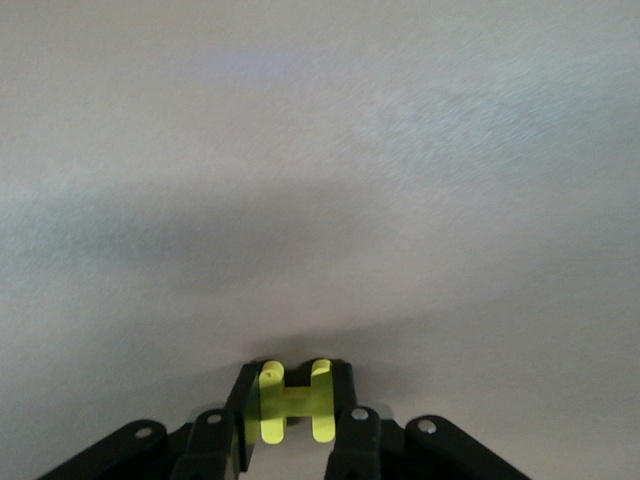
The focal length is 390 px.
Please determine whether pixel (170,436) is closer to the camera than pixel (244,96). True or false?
true
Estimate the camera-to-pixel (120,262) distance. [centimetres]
15.2cm
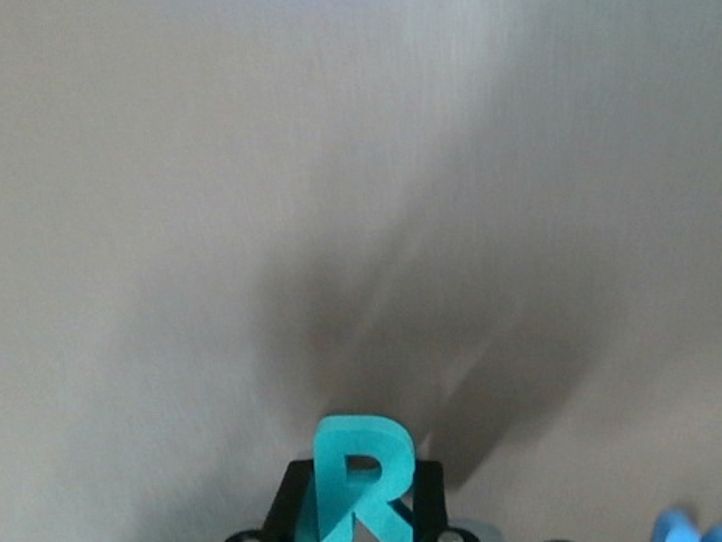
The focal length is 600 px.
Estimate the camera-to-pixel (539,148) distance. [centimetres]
15.0cm
